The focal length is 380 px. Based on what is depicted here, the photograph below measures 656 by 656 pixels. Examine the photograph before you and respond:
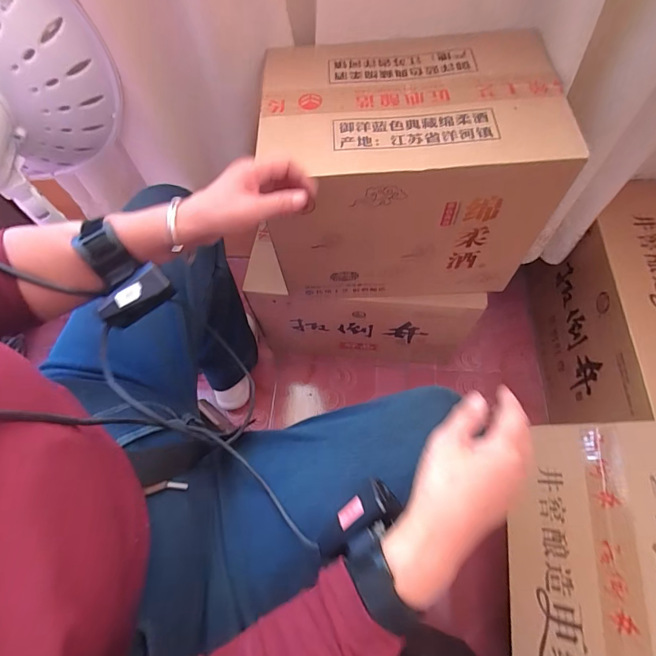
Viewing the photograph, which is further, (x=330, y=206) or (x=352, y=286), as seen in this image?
(x=352, y=286)

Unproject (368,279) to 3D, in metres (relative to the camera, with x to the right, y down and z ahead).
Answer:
(0.066, -0.080, 0.627)

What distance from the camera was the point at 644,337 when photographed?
61.4cm

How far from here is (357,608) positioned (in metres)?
0.243

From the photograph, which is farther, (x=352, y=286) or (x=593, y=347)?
(x=593, y=347)

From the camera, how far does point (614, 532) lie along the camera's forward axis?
49.8 cm

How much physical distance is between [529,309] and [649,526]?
547 millimetres

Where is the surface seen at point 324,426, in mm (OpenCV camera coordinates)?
(-4, 112, 439)

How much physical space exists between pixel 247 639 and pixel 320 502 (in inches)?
5.16

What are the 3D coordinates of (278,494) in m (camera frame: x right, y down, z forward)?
(-0.051, 0.170, 0.393)

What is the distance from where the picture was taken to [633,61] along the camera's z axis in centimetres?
46.8

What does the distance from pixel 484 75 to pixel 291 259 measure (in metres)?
0.352

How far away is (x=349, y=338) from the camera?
835 millimetres

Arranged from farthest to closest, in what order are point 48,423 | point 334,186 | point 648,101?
point 648,101
point 334,186
point 48,423

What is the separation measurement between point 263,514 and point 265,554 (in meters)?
0.035

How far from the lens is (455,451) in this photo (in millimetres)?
281

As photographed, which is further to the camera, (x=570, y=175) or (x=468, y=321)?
(x=468, y=321)

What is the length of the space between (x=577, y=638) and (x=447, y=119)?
0.668 m

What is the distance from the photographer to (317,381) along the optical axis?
943mm

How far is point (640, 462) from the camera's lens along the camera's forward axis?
513mm

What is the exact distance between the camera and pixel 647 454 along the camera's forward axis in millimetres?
511

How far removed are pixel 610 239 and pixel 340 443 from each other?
2.092 feet

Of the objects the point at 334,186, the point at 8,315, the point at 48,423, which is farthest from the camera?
the point at 334,186
